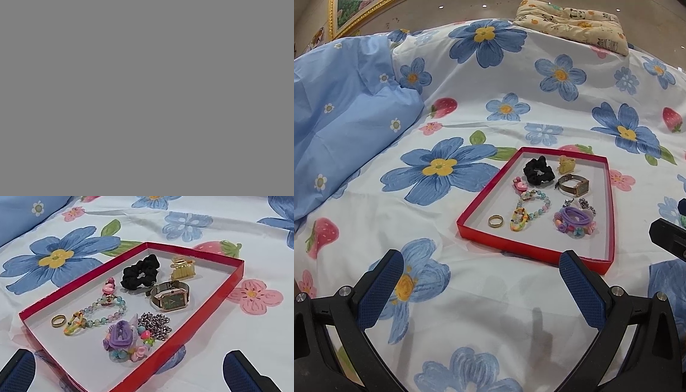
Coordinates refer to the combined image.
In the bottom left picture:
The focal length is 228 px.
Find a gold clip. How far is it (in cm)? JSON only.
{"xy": [183, 268], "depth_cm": 35.2}
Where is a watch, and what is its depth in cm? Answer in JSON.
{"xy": [170, 298], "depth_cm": 29.0}
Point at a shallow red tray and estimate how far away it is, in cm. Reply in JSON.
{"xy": [211, 298], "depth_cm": 25.8}
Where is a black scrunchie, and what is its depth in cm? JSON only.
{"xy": [140, 271], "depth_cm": 38.9}
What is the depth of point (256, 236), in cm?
39.1
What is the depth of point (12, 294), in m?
0.39
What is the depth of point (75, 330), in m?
0.30
